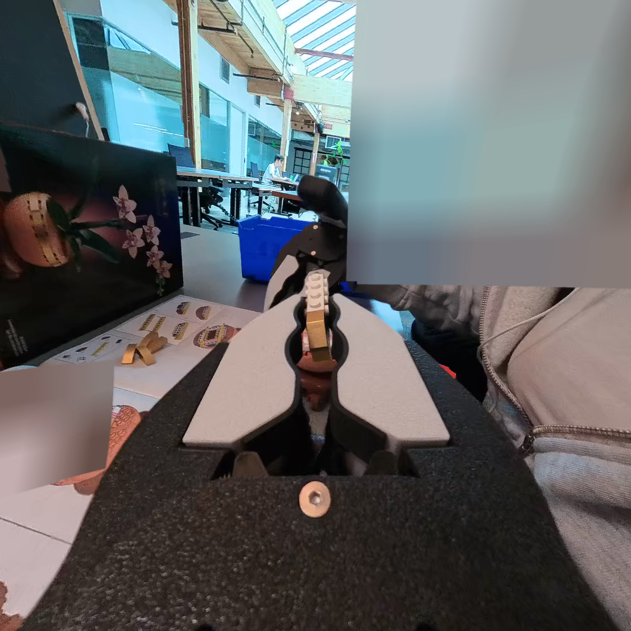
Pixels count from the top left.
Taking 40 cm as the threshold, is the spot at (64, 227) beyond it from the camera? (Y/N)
N
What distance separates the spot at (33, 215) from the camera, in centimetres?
22.0 cm
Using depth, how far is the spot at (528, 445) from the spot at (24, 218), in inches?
18.2 in
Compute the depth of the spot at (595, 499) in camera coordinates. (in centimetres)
16.8 cm
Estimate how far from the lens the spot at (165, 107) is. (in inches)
176.3 in
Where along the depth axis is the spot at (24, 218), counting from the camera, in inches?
8.4 in
